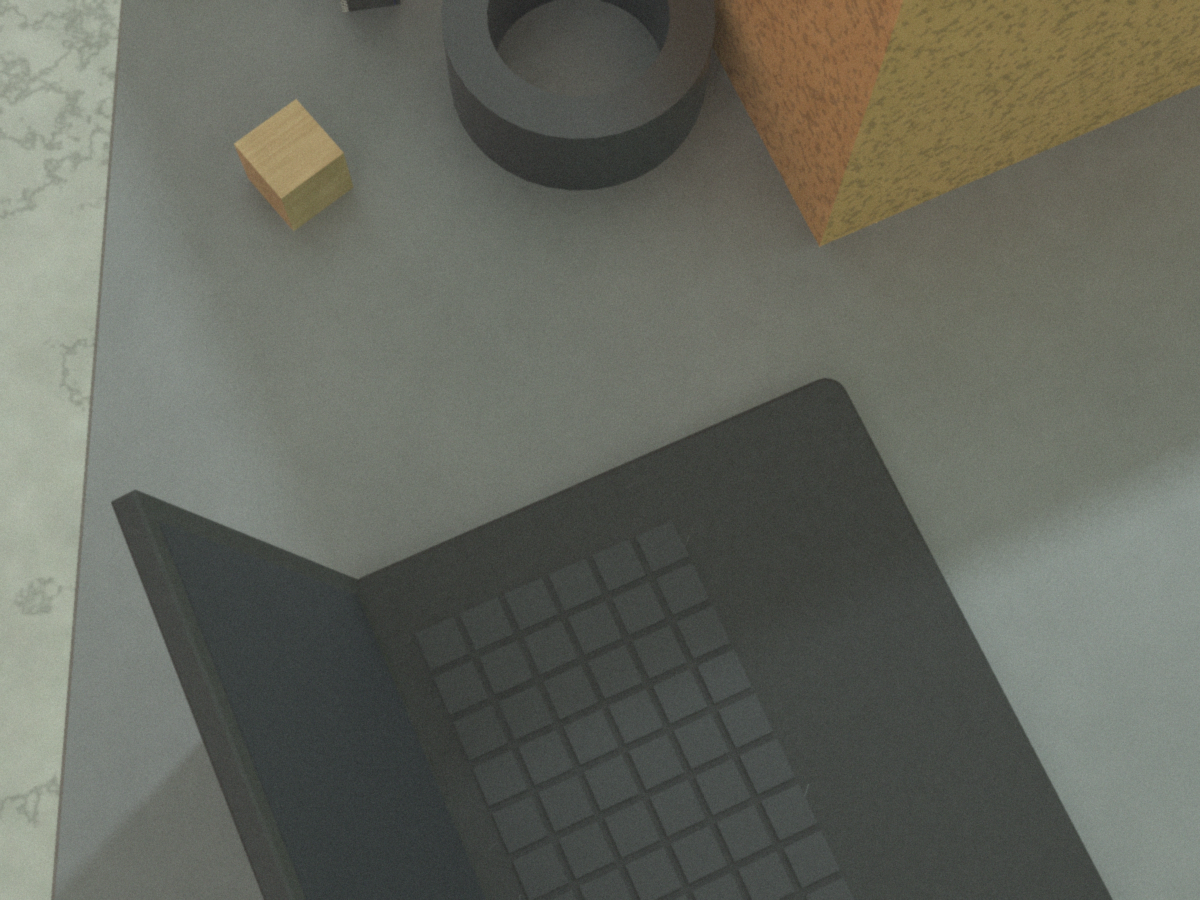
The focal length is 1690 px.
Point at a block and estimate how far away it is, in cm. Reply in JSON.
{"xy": [294, 164], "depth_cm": 69.6}
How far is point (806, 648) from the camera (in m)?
0.661
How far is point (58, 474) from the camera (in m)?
1.538
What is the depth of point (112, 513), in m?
0.685
